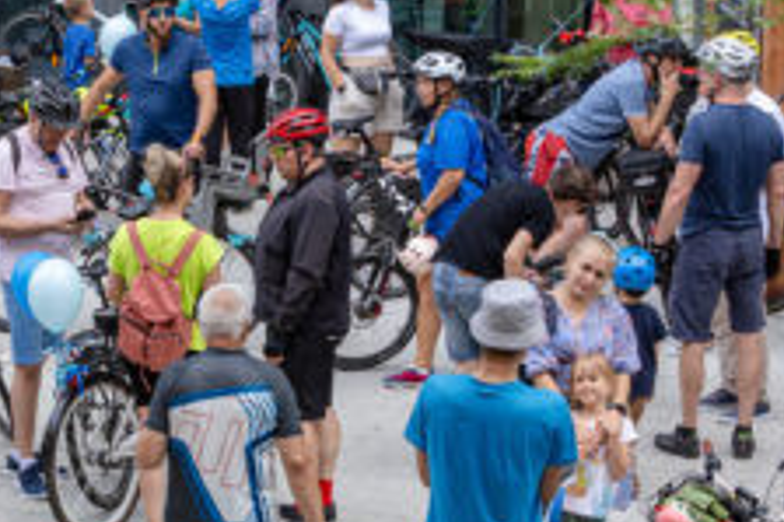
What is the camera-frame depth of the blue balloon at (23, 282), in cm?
1105.9
